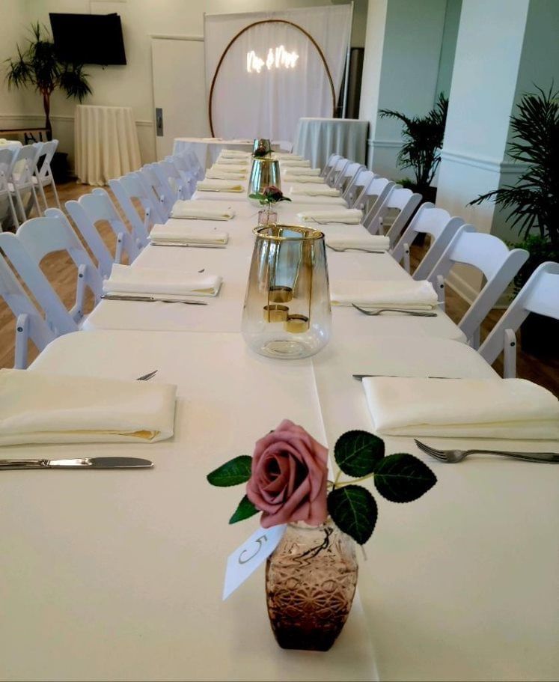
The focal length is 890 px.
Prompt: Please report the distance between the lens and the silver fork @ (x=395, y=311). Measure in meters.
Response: Maybe 1.787 meters.

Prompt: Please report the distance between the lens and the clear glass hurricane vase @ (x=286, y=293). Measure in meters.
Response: Maybe 1.496 meters.

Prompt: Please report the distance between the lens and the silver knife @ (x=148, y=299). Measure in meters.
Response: Maybe 1.774 meters.

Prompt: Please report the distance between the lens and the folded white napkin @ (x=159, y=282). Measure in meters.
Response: Maybe 1.821 meters.

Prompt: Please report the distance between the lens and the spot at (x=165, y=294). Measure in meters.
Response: Maybe 1.808 meters.

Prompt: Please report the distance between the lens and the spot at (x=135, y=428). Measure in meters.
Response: Maybe 1.280 meters.

